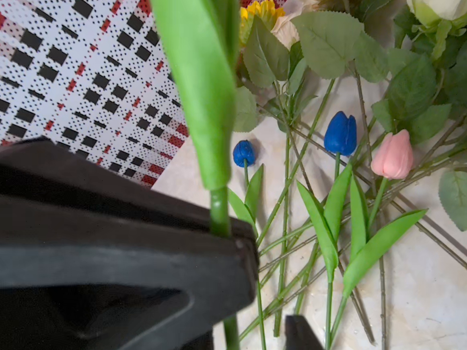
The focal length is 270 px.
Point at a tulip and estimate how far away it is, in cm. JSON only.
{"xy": [342, 128], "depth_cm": 30.0}
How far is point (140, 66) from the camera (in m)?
0.487
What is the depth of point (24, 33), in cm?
38.4
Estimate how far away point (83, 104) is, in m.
0.477
